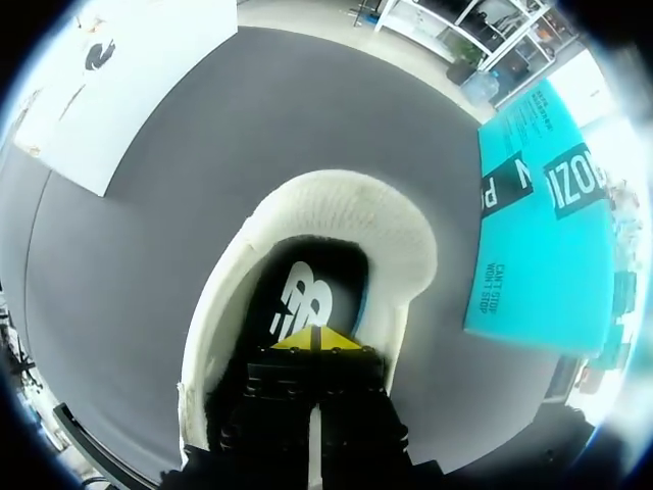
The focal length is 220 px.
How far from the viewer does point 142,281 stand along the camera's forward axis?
0.423 feet

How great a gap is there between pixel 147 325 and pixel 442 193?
11.53 inches

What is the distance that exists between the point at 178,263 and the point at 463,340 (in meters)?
0.271

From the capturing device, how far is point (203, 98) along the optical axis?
0.511 ft

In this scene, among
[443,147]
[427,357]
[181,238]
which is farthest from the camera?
[443,147]

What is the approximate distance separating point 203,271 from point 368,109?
0.212 meters

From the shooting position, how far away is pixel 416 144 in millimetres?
188

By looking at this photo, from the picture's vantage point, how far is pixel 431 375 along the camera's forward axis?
16.0cm

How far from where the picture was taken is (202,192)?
0.147 meters

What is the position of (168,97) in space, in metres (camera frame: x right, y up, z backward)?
(-0.166, 0.165, -0.149)

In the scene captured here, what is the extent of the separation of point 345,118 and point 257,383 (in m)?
0.209

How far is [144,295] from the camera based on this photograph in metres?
0.128

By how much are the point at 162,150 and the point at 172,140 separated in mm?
13

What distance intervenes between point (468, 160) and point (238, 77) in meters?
0.283

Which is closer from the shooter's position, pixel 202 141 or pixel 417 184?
pixel 202 141

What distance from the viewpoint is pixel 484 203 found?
189mm

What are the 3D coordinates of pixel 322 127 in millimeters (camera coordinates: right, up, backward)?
(3, 107, -171)

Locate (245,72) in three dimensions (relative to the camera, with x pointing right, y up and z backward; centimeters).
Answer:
(-8.1, 19.0, -16.7)

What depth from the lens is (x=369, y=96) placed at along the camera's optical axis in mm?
187

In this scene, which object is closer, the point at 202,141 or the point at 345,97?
the point at 202,141

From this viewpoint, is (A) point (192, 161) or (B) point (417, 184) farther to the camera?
(B) point (417, 184)

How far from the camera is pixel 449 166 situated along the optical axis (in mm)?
192

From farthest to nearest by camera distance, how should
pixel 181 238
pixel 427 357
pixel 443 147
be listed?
pixel 443 147, pixel 427 357, pixel 181 238
